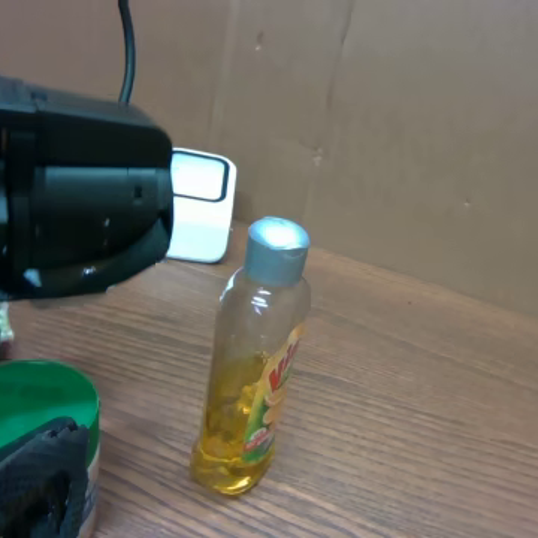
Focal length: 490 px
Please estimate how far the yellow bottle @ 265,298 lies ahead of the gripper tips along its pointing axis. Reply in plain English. 0.140m more.
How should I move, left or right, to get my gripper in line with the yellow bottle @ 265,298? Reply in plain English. My answer: left.
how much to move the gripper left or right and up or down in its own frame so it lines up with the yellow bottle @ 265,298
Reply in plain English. It's 0.039m to the left and 0.043m down.
